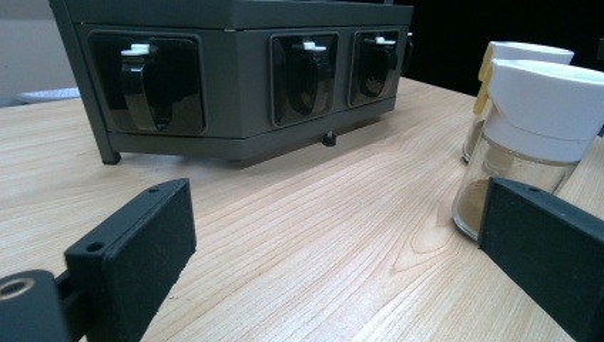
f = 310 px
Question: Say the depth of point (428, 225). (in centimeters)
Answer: 26.4

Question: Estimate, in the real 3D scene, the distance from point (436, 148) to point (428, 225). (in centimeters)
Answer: 18.2

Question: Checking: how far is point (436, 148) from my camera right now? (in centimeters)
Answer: 41.2

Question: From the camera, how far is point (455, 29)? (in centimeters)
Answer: 90.2

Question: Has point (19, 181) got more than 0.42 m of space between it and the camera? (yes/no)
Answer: no

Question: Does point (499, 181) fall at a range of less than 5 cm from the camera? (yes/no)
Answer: no

